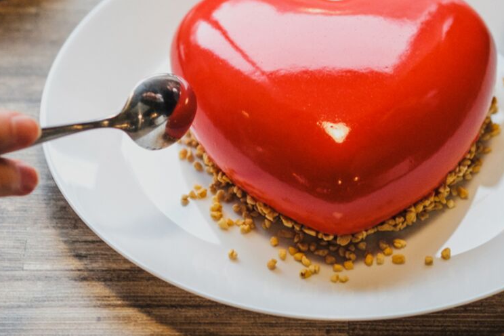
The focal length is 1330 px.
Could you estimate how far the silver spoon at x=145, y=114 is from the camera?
Approximately 48.6 centimeters.
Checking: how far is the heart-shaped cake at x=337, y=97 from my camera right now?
48.3 centimeters from the camera.
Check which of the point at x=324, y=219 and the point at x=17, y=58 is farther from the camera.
The point at x=17, y=58, it's more distant.
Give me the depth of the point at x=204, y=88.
Maybe 50.3 centimeters.
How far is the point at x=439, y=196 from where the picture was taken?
Estimated at 50.5 centimeters.
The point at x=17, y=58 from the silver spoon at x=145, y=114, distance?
Just about 11.5 centimeters.
